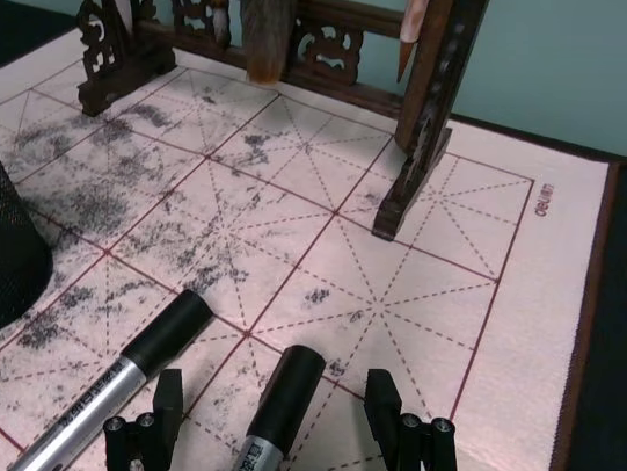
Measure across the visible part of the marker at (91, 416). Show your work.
Real size: about 1.6 cm
Edges: (75, 401), (101, 426)
Size in the image = sqrt((101 - 75)^2 + (426 - 401)^2) = 36 px
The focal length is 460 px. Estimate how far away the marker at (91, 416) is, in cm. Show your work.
Distance from the camera = focal length * real size / size in the image = 460 * 1.6 / 36 = 20.4 cm
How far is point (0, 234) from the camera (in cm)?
21.7
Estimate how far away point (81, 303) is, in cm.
24.8
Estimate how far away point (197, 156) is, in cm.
32.7
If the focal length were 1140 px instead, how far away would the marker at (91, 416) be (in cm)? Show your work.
Distance from the camera = focal length * real size / size in the image = 1140 * 1.6 / 36 = 50.7 cm
